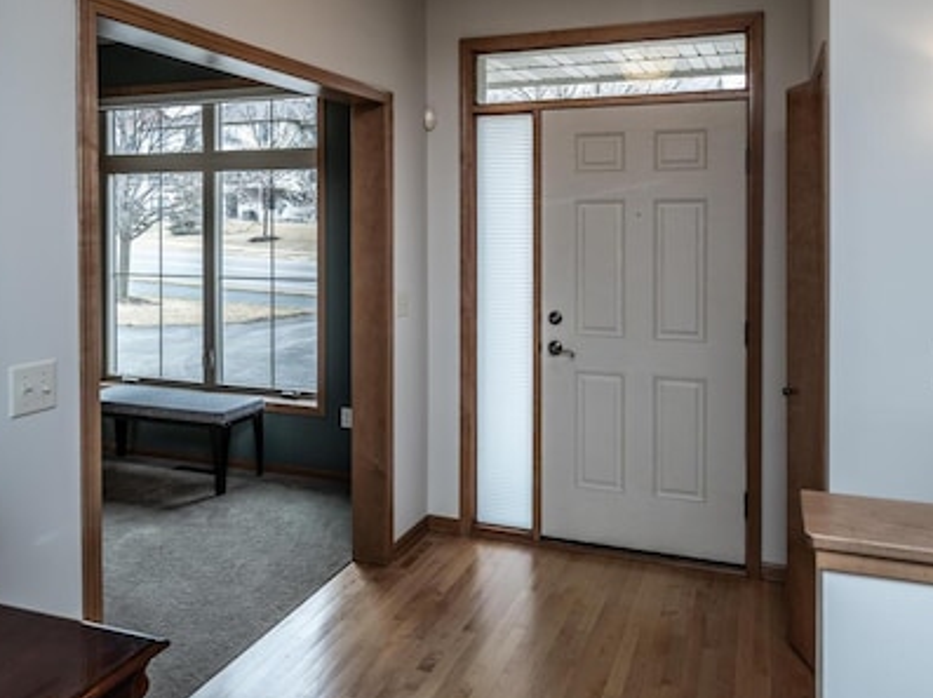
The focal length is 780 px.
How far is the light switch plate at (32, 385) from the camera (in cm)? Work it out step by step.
Endpoints: (32, 361), (32, 415)
Actual size ≈ 12.3 cm
Size in the image = 415 − 361 = 54 px
Depth = focal length × actual size / size in the image = 780 × 12.3 / 54 = 177.7 cm
